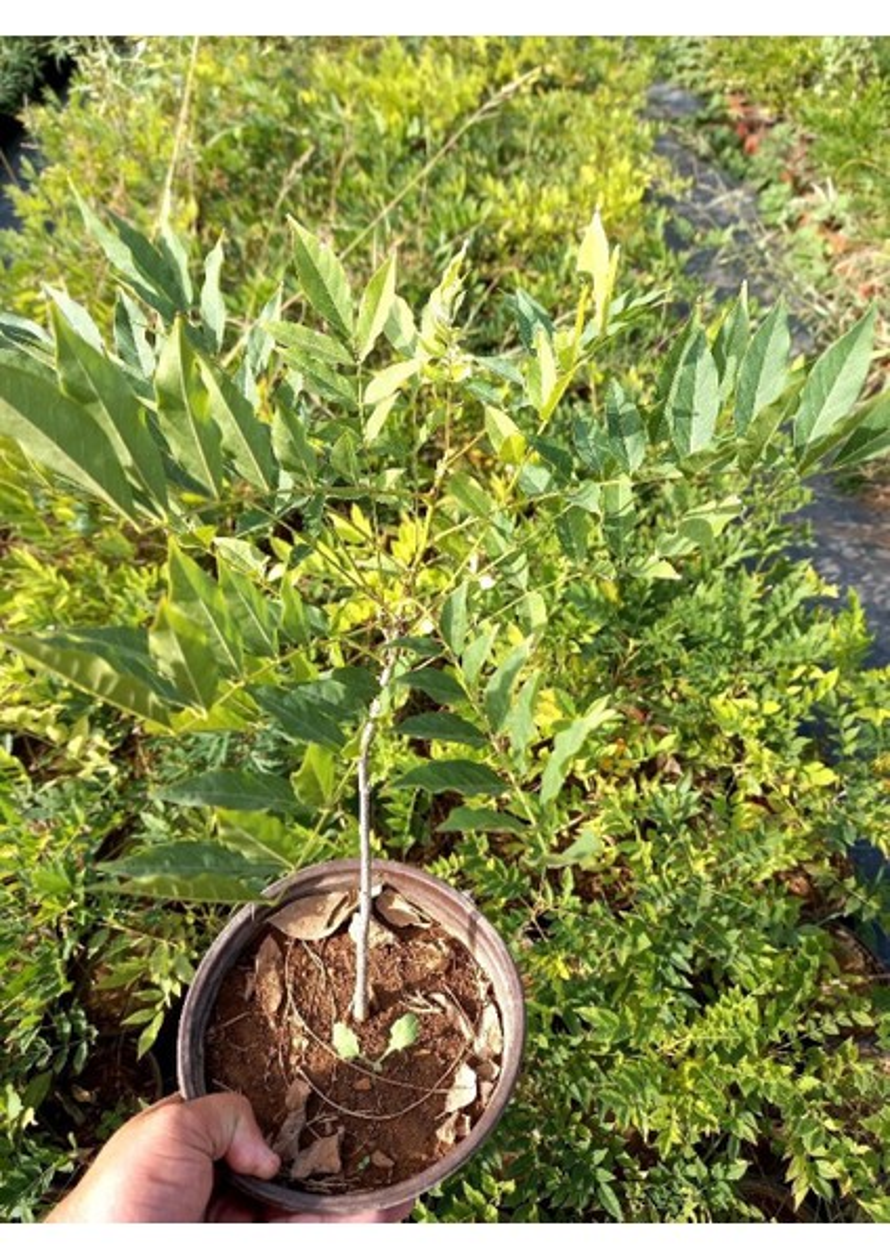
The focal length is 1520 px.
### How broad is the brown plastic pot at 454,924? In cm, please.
About 15.4 centimetres

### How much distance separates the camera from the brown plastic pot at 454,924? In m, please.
About 0.714 metres

